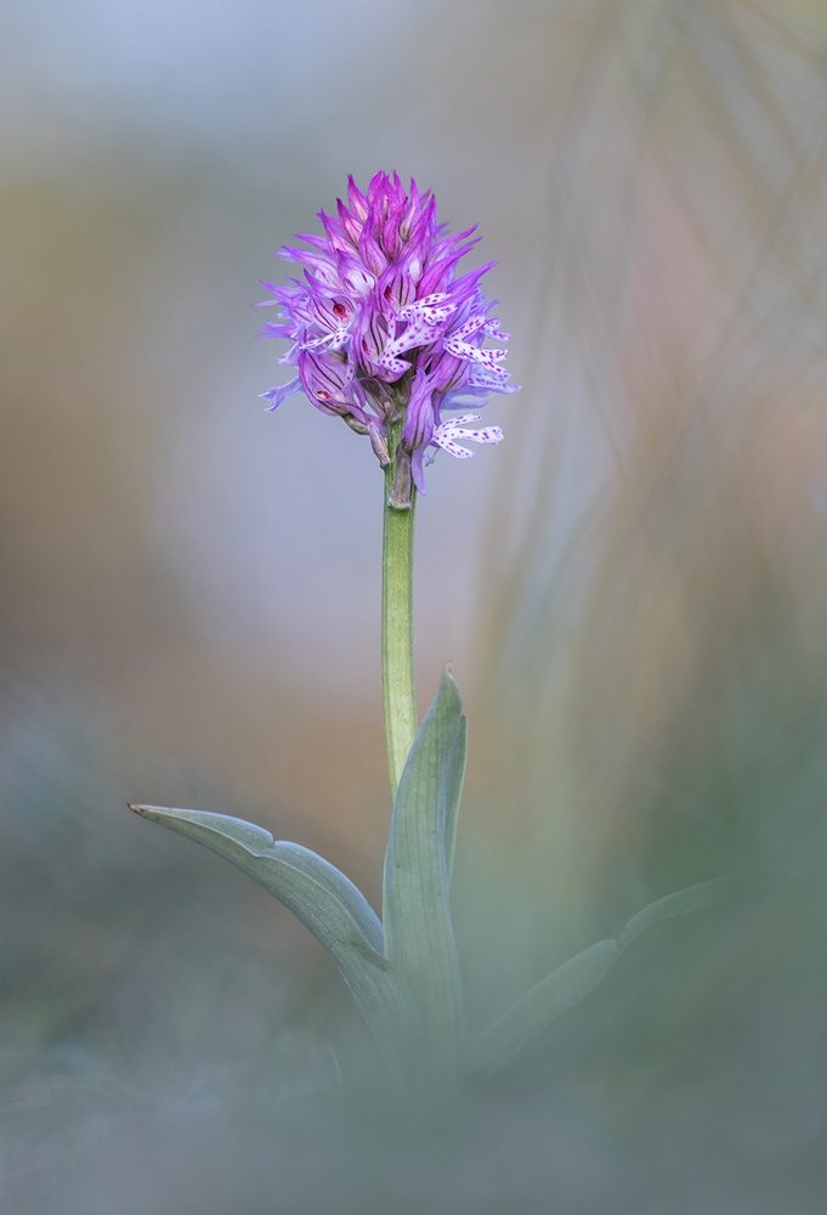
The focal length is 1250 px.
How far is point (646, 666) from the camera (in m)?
0.134
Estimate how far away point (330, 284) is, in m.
0.193
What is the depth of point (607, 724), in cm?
13.6
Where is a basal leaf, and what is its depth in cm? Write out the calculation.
Pixel: (313, 910)
Edge pixels: (134, 806), (415, 1015)
Size in the image = sqrt((415 - 134)^2 + (1015 - 806)^2) = 350 px
True size ≈ 4.7 cm
Distance from the camera = focal length * true size / size in the image = 1250 * 4.7 / 350 = 16.8 cm
